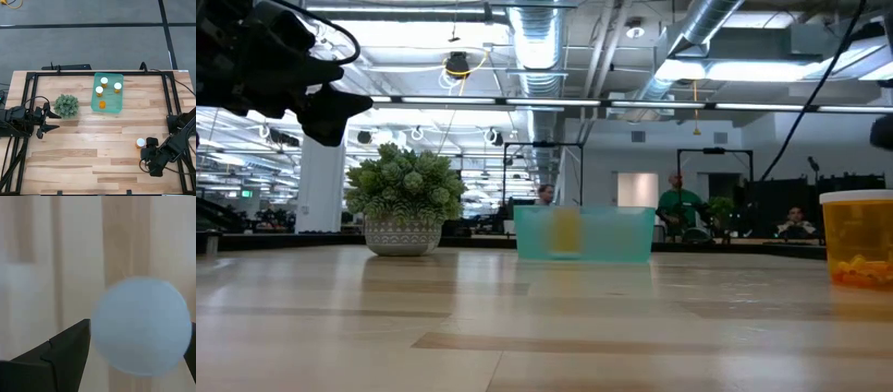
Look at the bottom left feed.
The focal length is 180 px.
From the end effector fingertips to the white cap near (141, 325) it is 25 millimetres.
